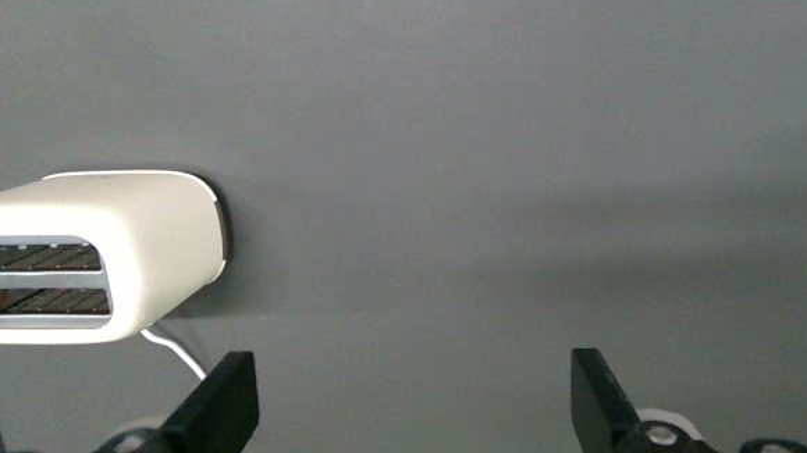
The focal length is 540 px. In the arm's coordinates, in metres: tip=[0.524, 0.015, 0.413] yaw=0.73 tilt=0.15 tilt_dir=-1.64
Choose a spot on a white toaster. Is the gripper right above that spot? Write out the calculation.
White toaster: at (112, 245)
Where the gripper would land: (481, 165)
Offset right in the picture ≈ -0.304 m
Offset up in the picture ≈ -0.040 m
Picture right, in the arm's axes = (cos(yaw), sin(yaw)) = (cos(0.73), sin(0.73)) = (0.745, 0.667)
Picture up, in the arm's axes = (-sin(yaw), cos(yaw)) = (-0.667, 0.745)
Move = offset right × picture right + offset up × picture up = -0.304 × (0.745, 0.667) + (-0.040) × (-0.667, 0.745) = (-0.200, -0.233) m
New position = tip + move = (0.524, 0.015) + (-0.200, -0.233) = (0.324, -0.218) m
Distance to move = √((-0.200)² + (-0.233)²) = 0.307 m
Lined up (within 0.02 m)? 0.307 ≥ 0.02, so no
